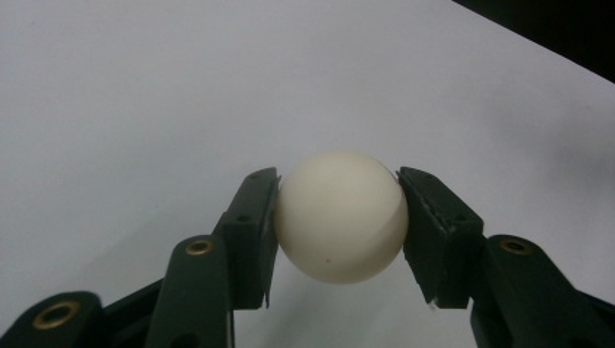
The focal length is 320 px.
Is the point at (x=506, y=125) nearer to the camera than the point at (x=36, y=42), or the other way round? The point at (x=36, y=42).
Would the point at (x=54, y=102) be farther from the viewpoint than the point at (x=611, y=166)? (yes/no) No.
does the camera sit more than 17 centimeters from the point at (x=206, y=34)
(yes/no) Yes.
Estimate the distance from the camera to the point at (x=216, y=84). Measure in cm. ~22.3 centimeters.
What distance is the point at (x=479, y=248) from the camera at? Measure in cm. ~6.8 centimeters.
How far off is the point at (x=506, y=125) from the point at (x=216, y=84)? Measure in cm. ~23.7 centimeters.
